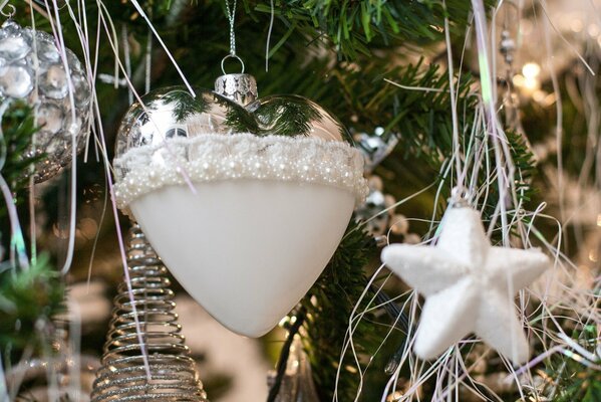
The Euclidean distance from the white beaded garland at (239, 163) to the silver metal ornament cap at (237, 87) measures 47 mm.
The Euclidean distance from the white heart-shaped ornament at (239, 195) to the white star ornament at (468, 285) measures 85 mm.
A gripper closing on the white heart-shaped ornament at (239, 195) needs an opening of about 82 mm.
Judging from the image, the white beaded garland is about 80 mm long.
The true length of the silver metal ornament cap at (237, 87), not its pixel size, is 15 mm.
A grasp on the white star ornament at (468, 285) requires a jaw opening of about 46 mm.
